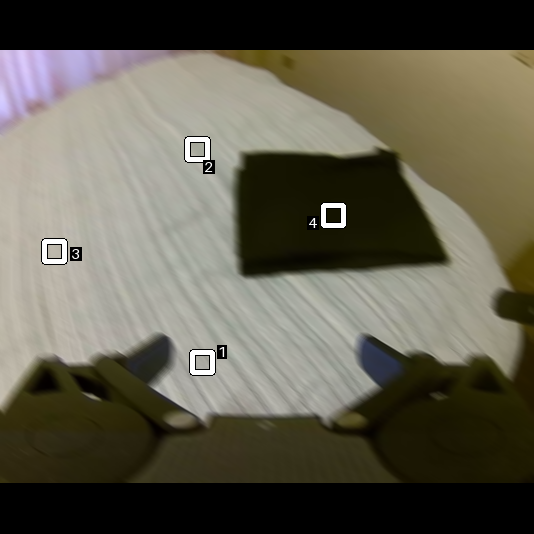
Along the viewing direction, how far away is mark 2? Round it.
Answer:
61 centimeters
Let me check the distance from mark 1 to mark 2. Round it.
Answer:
47 centimeters
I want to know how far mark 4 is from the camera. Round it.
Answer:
49 centimeters
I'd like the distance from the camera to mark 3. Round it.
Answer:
44 centimeters
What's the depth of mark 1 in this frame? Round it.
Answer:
36 centimeters
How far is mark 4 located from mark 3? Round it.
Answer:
52 centimeters
